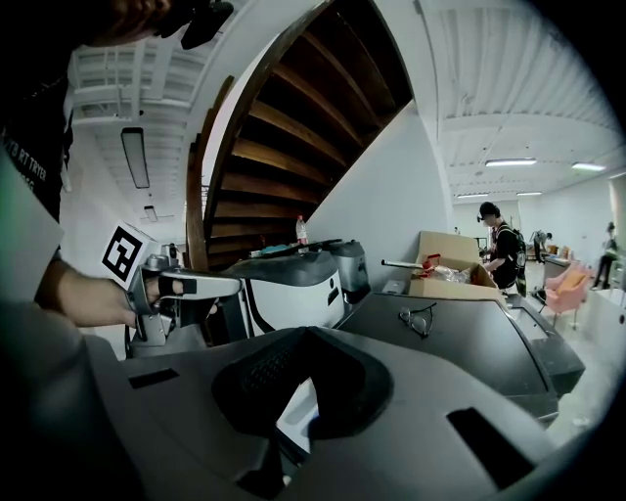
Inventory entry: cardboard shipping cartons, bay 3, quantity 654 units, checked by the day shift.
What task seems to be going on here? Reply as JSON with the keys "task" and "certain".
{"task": "operating hand-held grippers near a dark surface with a pair of glasses on it", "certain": false}
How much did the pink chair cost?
Can't tell from the photo.
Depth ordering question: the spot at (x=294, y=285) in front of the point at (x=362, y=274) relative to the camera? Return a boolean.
True
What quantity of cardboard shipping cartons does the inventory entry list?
The entry lists 654 units.
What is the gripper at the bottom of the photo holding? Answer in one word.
Nothing
